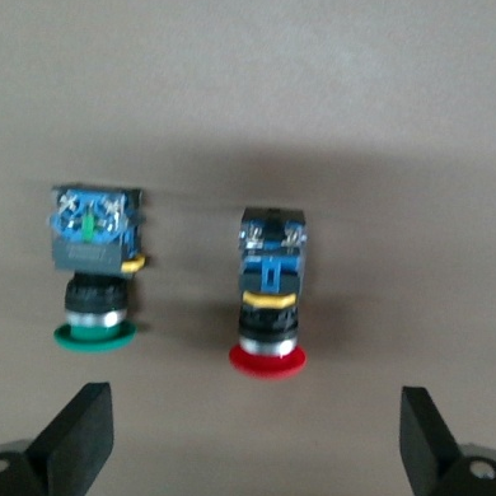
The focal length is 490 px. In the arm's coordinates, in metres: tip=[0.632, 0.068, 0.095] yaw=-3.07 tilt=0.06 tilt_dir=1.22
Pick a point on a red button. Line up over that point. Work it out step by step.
Red button: at (268, 288)
Going straight down, the gripper lands at: (271, 323)
Error right in the image ≈ -0.002 m
Error up in the image ≈ 0.019 m
Image right, in the arm's axes = (cos(yaw), sin(yaw)) = (cos(-3.07), sin(-3.07)) = (-0.997, -0.072)
Image up, in the arm's axes = (-sin(yaw), cos(yaw)) = (0.072, -0.997)
Move = error right × image right + error up × image up = -0.002 × (-0.997, -0.072) + 0.019 × (0.072, -0.997) = (0.003, -0.019) m
Goal = tip + move = (0.632, 0.068) + (0.003, -0.019) = (0.635, 0.049) m
Length of the move = √(0.003² + (-0.019)²) = 0.019 m
Already lined up (within 0.02 m)? 0.019 < 0.02, so yes
